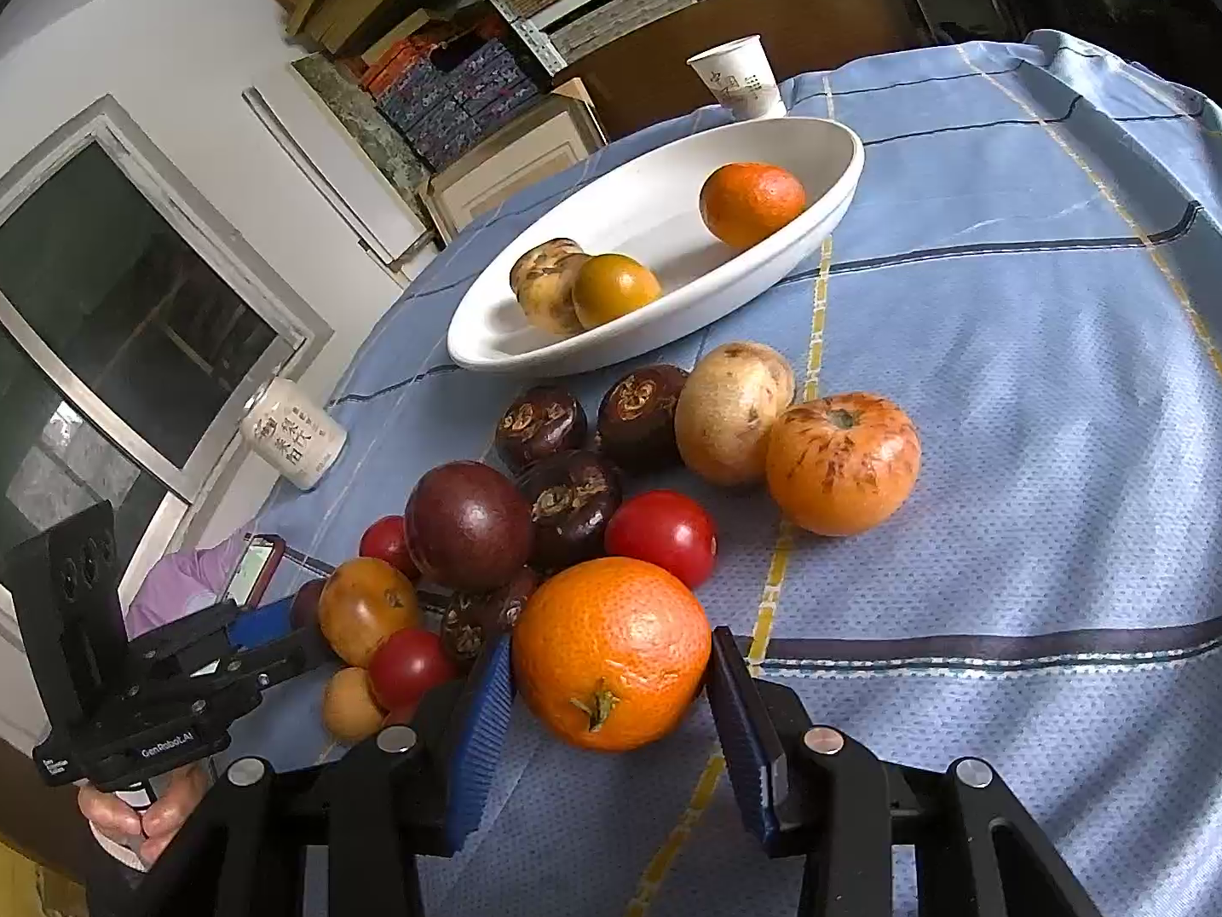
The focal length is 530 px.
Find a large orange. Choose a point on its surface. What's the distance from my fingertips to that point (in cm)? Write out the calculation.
Where the fingertips would meet: at (616, 653), depth ≈ 12.9 cm
Large orange: at (611, 640), depth ≈ 10.4 cm
Ahead = object depth − fingertip depth = 10.4 − 12.9 = -2.5 cm
Right of the fingertips ≈ -0.1 cm
Down from the fingertips ≈ -1.0 cm
Distance = √(ahead² + right² + down²) = √((-2.5)² + (-0.1)² + (-1.0)²) = 2.7 cm
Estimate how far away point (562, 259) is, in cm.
23.7
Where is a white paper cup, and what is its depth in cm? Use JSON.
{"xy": [739, 74], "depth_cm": 32.8}
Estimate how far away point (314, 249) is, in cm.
120.6
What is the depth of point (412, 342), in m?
0.46
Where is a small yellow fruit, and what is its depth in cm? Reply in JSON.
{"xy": [616, 286], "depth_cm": 20.1}
